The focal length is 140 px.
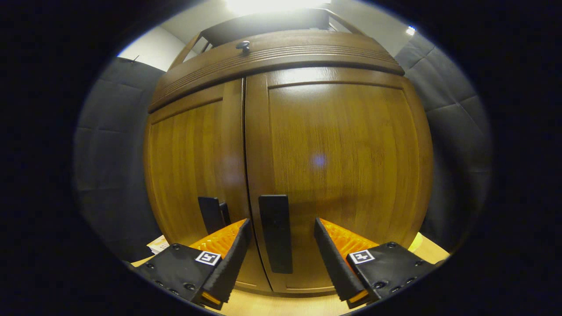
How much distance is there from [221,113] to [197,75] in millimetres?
131

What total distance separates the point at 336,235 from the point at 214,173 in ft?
0.55

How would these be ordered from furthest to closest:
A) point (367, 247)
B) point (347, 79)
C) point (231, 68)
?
1. point (231, 68)
2. point (347, 79)
3. point (367, 247)

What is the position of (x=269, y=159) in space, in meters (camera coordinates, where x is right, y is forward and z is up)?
(-0.015, 0.163, 0.002)

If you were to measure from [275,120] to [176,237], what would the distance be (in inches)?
13.35

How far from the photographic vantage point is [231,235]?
10.6 cm

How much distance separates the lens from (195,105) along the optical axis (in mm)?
179

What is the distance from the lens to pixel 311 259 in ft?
0.52

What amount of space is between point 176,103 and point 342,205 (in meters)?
0.33

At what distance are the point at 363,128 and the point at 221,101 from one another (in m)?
0.19

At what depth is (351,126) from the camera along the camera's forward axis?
0.15 m

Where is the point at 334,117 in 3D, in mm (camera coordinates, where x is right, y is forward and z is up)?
(61, 149, 58)

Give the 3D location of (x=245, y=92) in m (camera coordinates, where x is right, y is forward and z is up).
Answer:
(-0.049, 0.166, 0.106)

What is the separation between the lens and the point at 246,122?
0.545ft

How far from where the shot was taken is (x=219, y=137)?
17.3cm

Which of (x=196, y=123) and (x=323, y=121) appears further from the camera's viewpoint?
(x=196, y=123)

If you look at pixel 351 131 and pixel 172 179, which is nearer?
pixel 351 131

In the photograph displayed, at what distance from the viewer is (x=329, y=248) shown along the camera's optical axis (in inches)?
3.38

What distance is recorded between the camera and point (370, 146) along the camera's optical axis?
143 millimetres

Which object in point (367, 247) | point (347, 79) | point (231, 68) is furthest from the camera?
point (231, 68)

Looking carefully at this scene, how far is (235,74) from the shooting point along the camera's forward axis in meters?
0.17

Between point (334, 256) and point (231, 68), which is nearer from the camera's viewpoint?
point (334, 256)

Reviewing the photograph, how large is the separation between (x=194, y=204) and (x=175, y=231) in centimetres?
13.2
